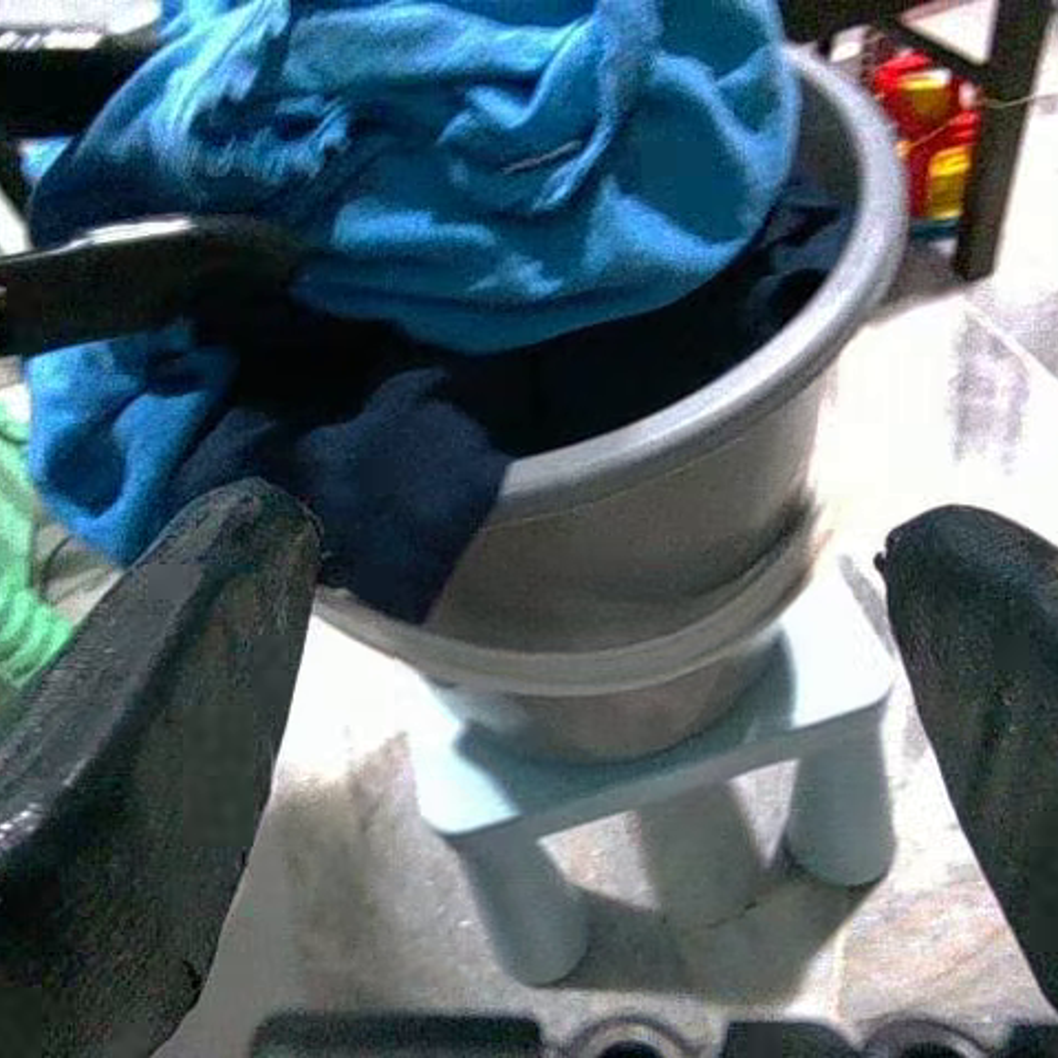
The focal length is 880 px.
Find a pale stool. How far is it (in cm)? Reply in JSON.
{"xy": [488, 799], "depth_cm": 54.5}
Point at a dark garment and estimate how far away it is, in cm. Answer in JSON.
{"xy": [395, 435], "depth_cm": 25.6}
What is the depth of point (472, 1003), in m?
0.712
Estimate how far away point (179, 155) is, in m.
0.230
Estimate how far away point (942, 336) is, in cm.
103.0
